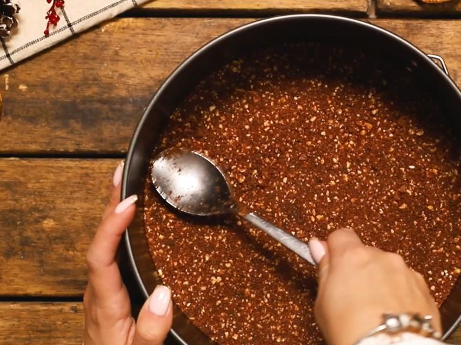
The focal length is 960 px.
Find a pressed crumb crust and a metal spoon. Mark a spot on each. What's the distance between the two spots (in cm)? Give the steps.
Pressed crumb crust: at (306, 187), depth: about 66.4 cm
Metal spoon: at (209, 193), depth: about 65.1 cm
Gap across the image: about 6.6 cm
Depth gap = 66.4 - 65.1 = 1.3 cm
Distance = sqrt(gap across the image^2 + depth gap^2) = sqrt(6.6^2 + 1.3^2) = 6.7 cm
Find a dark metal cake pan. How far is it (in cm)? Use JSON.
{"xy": [328, 35], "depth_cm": 65.7}
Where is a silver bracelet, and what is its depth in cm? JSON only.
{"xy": [375, 344], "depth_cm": 52.5}
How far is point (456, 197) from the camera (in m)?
0.67
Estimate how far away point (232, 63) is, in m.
0.67
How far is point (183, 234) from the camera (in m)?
0.66
